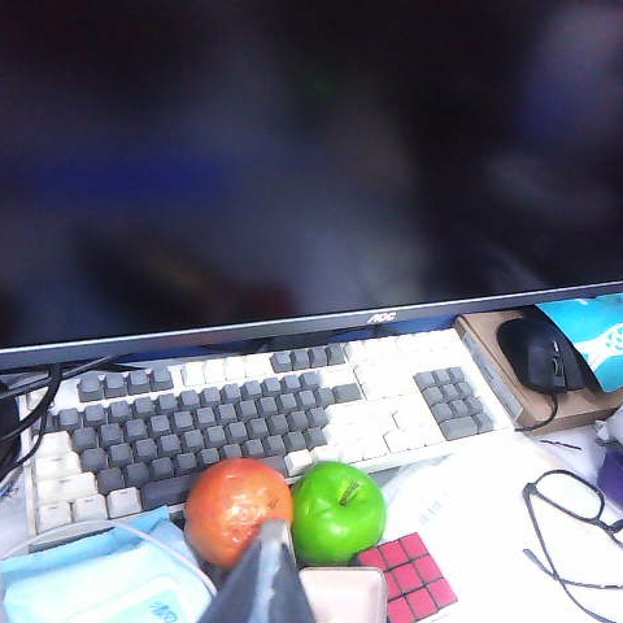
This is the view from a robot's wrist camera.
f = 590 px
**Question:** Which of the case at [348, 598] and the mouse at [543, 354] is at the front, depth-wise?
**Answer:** case

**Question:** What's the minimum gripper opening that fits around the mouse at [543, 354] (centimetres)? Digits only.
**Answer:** 7.7

